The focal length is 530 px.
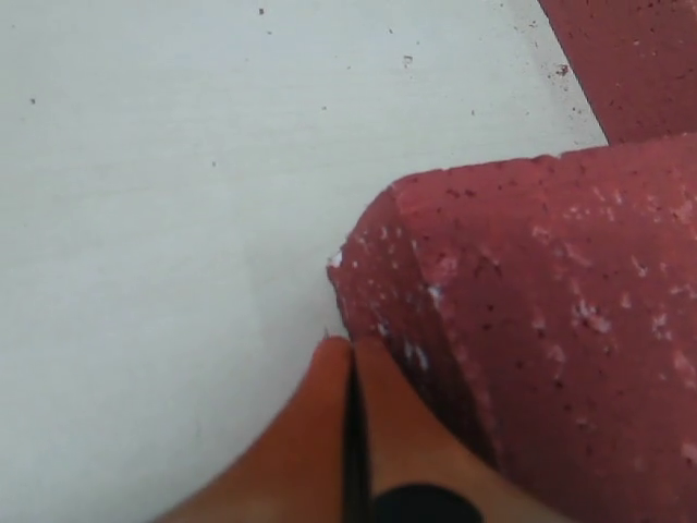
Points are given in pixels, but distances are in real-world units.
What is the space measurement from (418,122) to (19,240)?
12.0cm

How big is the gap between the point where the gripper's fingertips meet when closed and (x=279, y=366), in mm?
22

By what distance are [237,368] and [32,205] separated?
0.202 feet

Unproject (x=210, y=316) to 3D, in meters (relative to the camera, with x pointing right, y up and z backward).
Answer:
(-0.033, -0.019, -0.131)

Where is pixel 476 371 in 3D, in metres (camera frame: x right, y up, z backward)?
(0.023, -0.023, -0.095)

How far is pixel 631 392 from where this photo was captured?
3.95 inches

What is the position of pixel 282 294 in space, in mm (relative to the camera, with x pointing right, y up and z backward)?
(-17, -15, -140)

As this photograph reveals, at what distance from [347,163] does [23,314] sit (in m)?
0.092

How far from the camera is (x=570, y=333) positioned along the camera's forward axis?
0.101 meters

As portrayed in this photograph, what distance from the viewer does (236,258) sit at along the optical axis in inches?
5.47

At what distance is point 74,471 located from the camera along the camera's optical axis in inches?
4.34

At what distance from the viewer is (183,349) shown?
12.6 centimetres

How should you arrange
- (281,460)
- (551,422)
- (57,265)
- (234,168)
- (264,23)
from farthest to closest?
1. (264,23)
2. (234,168)
3. (57,265)
4. (551,422)
5. (281,460)

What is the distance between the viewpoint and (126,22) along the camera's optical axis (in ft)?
0.507

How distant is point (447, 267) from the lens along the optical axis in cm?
10.1

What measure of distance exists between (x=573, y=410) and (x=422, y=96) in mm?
119

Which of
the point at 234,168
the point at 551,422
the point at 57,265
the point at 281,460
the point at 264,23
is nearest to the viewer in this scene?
the point at 281,460

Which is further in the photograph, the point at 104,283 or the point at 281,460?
the point at 104,283

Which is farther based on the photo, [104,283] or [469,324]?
[104,283]

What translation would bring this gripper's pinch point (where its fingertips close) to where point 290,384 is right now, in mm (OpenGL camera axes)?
(-16, -4, -12)

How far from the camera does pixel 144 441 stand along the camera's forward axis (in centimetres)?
11.6

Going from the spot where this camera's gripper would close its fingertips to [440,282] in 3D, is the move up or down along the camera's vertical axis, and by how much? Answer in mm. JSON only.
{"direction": "up", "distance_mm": 23}

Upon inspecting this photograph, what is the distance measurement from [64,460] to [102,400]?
0.013 meters

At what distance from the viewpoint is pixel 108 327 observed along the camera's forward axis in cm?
12.2

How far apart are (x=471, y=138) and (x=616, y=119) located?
6.2 centimetres

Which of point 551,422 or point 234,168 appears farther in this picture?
point 234,168

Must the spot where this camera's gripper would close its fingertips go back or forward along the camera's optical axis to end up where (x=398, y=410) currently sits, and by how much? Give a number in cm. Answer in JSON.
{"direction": "back", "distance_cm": 3.5}
